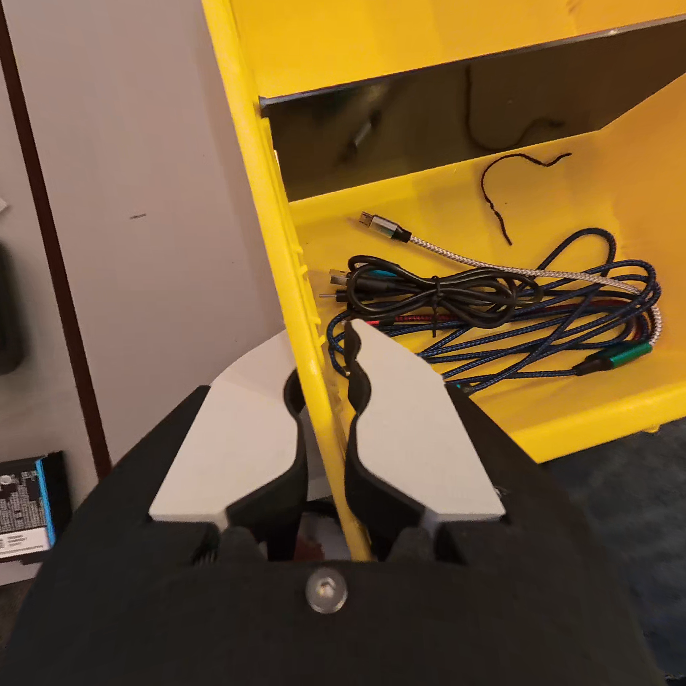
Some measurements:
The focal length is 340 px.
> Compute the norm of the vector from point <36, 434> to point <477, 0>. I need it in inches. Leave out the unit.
13.1
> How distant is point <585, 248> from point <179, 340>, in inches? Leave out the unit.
9.0
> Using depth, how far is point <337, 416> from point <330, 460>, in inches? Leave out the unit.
0.6
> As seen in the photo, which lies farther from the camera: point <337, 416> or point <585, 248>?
point <585, 248>
